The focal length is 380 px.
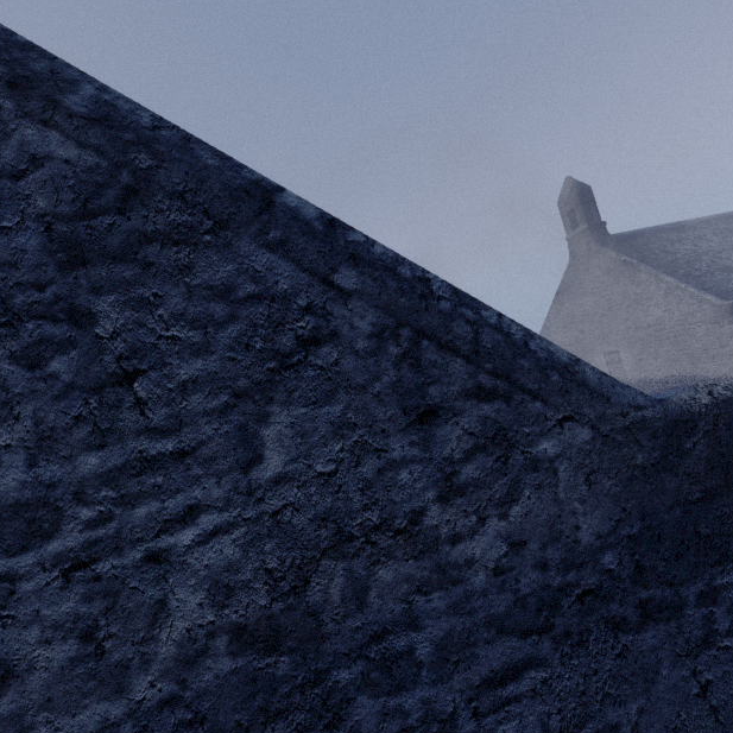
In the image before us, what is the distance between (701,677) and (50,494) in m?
2.67

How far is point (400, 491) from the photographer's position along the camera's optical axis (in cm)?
147

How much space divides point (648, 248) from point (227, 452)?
90.6 feet

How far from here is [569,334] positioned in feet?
84.3

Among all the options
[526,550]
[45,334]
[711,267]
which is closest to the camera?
[45,334]

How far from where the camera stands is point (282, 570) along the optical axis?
138 centimetres

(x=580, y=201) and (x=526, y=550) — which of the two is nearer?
(x=526, y=550)

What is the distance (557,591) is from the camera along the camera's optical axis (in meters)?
1.54

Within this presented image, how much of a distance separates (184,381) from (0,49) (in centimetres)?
145

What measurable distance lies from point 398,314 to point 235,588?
1.18 m

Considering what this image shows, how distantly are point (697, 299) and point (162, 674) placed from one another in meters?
23.3

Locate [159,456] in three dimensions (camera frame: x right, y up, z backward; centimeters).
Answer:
(-73, -32, -135)

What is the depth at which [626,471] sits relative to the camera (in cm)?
162

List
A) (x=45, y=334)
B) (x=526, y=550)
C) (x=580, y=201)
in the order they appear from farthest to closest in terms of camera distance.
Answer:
(x=580, y=201)
(x=526, y=550)
(x=45, y=334)

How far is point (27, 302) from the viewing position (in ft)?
4.37

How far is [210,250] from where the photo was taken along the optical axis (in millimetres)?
1449

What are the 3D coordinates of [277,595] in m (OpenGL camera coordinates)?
(-0.32, -0.83, -1.37)

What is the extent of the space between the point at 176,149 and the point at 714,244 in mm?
30326

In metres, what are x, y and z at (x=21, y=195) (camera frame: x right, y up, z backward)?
(-1.22, 0.61, -1.37)

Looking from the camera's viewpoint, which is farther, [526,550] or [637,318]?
[637,318]

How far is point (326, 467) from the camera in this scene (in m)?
1.43

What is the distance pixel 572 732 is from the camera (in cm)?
150
